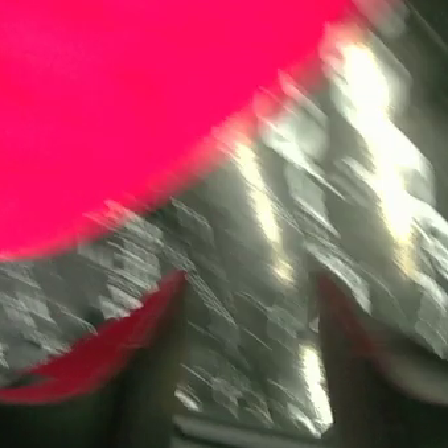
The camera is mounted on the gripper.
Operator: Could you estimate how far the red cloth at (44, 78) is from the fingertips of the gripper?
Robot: 206 mm
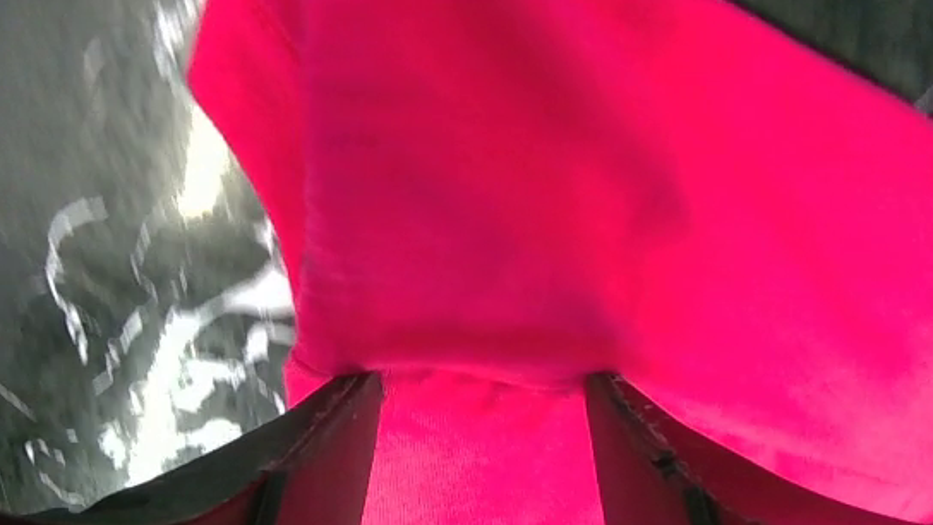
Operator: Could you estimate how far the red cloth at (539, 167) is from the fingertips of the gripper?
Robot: 53 mm
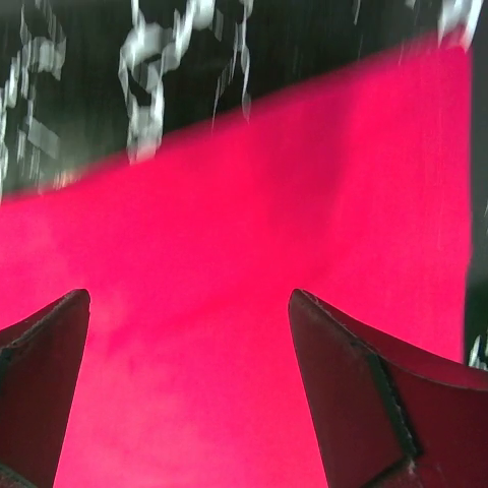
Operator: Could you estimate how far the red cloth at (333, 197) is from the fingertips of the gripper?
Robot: 93 mm
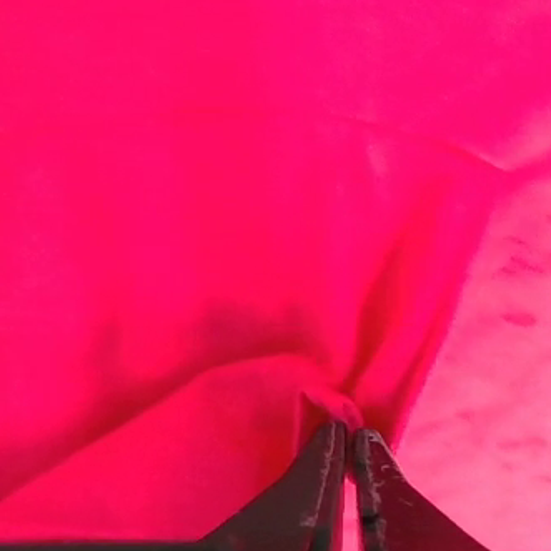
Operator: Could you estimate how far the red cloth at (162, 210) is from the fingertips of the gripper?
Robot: 67 mm
